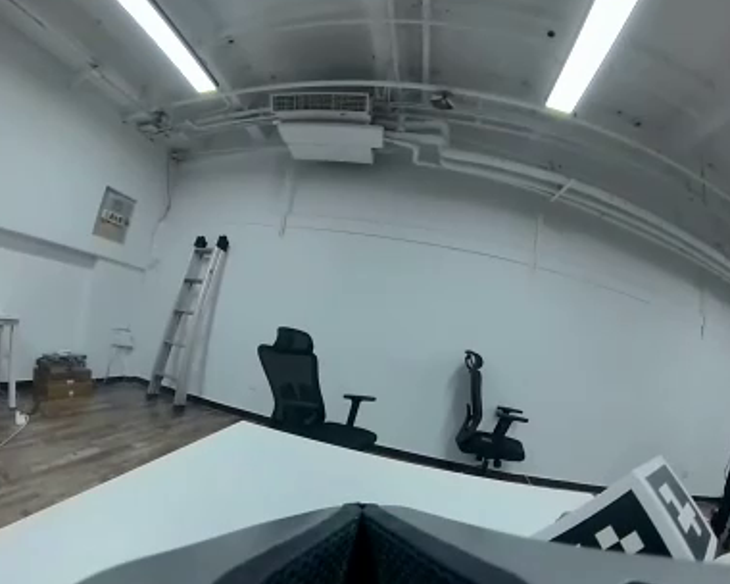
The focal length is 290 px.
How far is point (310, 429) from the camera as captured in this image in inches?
67.02

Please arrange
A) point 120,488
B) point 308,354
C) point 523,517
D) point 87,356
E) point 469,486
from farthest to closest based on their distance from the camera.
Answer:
point 87,356, point 308,354, point 469,486, point 523,517, point 120,488

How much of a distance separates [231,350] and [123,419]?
4.191ft

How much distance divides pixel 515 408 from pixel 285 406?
6.934 ft

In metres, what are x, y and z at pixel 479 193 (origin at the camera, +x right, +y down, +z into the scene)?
(1.151, -1.042, 2.929)

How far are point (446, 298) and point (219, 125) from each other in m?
2.99

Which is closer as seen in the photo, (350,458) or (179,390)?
(350,458)

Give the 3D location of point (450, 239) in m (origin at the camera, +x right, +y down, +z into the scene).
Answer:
(0.826, -0.531, 2.850)

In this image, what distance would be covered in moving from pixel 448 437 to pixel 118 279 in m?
4.04

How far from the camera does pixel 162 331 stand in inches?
119.79

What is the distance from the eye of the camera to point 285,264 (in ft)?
9.94

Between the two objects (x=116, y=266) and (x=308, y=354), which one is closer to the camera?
(x=308, y=354)

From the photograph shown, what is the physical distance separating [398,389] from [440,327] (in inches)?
27.64

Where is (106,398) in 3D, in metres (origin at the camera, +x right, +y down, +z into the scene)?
(-2.627, 0.924, 2.193)

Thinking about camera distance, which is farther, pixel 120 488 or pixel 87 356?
pixel 87 356

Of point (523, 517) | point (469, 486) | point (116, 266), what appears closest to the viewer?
point (523, 517)

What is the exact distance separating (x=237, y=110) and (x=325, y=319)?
2388mm

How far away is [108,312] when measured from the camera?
8.971 feet

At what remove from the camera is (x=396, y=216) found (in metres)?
2.98

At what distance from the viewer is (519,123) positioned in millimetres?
2358

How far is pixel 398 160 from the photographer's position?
10.268 feet

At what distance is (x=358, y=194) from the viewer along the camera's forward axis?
10.153ft

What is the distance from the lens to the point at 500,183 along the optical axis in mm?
2926
